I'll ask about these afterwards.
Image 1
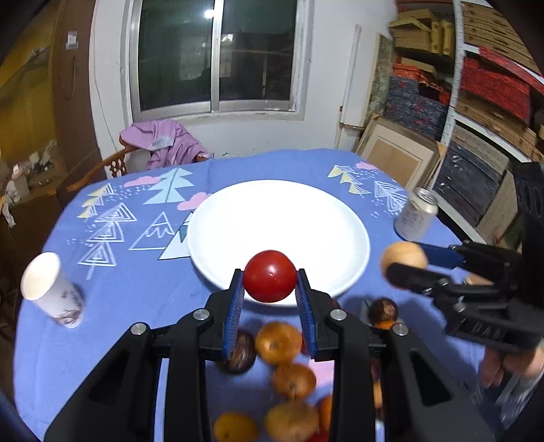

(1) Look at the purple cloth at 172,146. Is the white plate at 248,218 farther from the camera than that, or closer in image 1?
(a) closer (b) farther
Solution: (a) closer
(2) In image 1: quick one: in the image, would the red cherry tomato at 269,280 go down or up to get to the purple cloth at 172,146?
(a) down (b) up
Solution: (b) up
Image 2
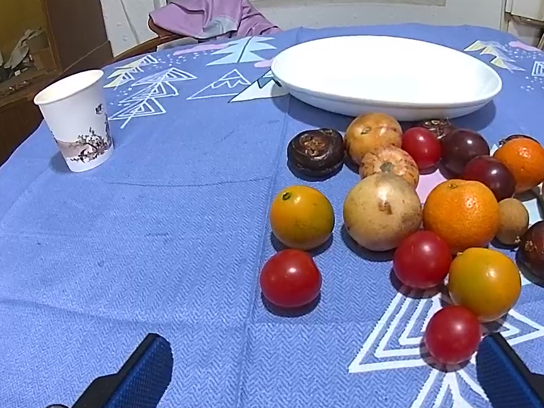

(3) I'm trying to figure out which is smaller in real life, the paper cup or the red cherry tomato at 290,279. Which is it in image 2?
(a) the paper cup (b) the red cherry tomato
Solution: (b) the red cherry tomato
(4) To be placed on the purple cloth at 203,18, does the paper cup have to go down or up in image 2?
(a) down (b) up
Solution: (b) up
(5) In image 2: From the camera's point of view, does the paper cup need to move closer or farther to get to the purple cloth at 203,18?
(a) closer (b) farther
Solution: (b) farther
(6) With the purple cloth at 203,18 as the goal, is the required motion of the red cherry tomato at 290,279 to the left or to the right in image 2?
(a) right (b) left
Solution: (b) left
